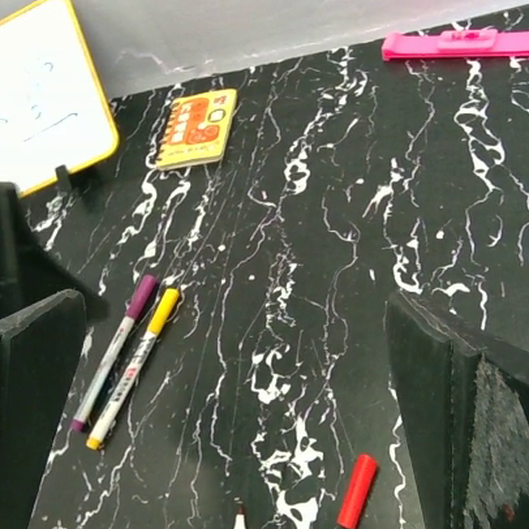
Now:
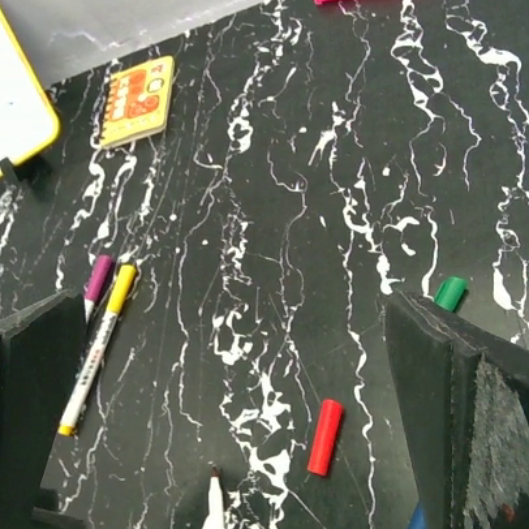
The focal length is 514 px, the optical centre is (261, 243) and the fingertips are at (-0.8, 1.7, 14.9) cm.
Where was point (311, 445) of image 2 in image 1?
[342, 498]
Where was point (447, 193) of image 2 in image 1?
[500, 265]
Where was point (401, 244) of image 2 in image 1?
[450, 309]
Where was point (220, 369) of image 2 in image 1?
[255, 406]
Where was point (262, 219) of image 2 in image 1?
[311, 263]
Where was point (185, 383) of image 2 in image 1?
[219, 415]
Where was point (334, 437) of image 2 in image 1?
[365, 493]
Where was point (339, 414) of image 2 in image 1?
[373, 471]
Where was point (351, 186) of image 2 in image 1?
[403, 244]
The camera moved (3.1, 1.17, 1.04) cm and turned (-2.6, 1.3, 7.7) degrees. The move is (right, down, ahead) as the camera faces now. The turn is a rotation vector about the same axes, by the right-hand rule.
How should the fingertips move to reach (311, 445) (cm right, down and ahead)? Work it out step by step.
Match in image 1: (342, 498)
Lens distortion: small
Corrected for the turn = (342, 498) rotated by (2.6, -1.3, -7.7) degrees = (360, 457)
Parallax in x = 360 - 311 = 49 px
Pixels from centre = 360 - 261 = 99 px
Depth = (focal length * move right - pixels from centre * move ahead) / parallax = (514 * 3.1 - 99 * 1.04) / 49 = (1593.4 - 102.96) / 49 = 1490.44 / 49 = 30.4 cm
Right of the camera = (x - centre x) * depth / focal length = (311 - 261) * 30.4 / 514 = 3.0 cm
Down from the camera = (y - centre y) * depth / focal length = (445 - 243) * 30.4 / 514 = 11.9 cm
Offset = (right, down, depth) - fingertips = (3.0, 11.9, 30.4) - (-0.8, 1.7, 14.9) = (3.8, 10.2, 15.5) cm
If I closed now, would that point be between the fingertips? no
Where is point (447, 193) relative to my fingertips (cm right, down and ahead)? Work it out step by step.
Match in image 1: (500, 265)
Lens distortion: small
Corrected for the turn = (500, 265) rotated by (2.6, -1.3, -7.7) degrees = (485, 211)
Parallax in x = 485 - 447 = 38 px
Pixels from centre = 485 - 261 = 224 px
Depth = (focal length * move right - pixels from centre * move ahead) / parallax = (514 * 3.1 - 224 * 1.04) / 38 = (1593.4 - 232.96) / 38 = 1360.44 / 38 = 35.8 cm
Right of the camera = (x - centre x) * depth / focal length = (447 - 261) * 35.8 / 514 = 13.0 cm
Down from the camera = (y - centre y) * depth / focal length = (193 - 243) * 35.8 / 514 = -3.5 cm
Offset = (right, down, depth) - fingertips = (13.0, -3.5, 35.8) - (-0.8, 1.7, 14.9) = (13.8, -5.2, 20.9) cm
If I closed now, would that point be between the fingertips? no
